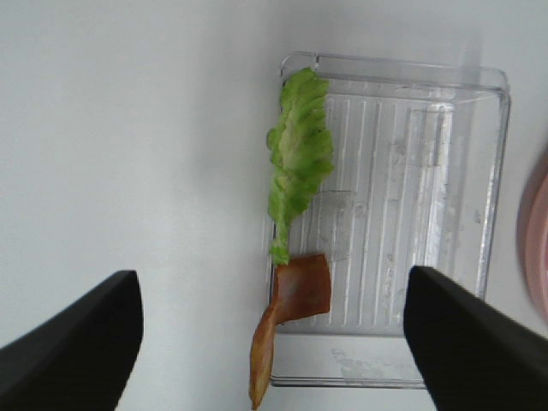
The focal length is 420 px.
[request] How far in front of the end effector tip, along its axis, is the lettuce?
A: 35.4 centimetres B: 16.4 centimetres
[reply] B
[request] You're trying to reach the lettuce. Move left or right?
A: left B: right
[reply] B
